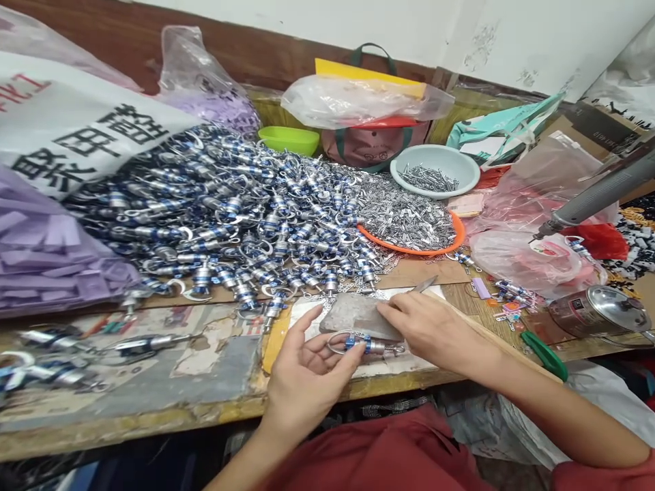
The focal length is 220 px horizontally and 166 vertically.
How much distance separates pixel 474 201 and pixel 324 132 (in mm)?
463

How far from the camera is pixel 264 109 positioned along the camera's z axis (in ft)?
2.247

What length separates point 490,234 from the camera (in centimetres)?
37.8

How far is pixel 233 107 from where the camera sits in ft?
1.973

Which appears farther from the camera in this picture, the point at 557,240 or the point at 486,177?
the point at 486,177

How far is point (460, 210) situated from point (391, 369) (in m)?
0.444

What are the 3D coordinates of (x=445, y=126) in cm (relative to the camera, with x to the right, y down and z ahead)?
(31.4, -43.0, 51.8)

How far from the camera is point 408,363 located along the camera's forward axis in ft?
0.901

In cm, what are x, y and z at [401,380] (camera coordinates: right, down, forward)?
(9.2, 22.6, 25.6)

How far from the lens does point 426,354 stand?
194 mm

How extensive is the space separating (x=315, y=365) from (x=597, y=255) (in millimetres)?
640

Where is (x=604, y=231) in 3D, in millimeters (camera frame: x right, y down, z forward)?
(556, -38, 292)

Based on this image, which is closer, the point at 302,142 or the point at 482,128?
the point at 482,128

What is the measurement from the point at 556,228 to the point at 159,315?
0.552 m

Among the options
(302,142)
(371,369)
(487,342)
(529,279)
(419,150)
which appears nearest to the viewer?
(487,342)

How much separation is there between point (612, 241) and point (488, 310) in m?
0.356

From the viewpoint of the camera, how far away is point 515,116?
43.0 centimetres

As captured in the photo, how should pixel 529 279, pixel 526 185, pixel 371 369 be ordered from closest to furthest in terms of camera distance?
pixel 371 369 → pixel 529 279 → pixel 526 185

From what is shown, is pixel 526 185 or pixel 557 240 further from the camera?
pixel 526 185

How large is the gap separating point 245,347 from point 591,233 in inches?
26.50

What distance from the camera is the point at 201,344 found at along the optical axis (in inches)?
13.17

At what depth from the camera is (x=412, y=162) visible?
56.4cm

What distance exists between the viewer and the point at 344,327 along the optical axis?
26.9 cm
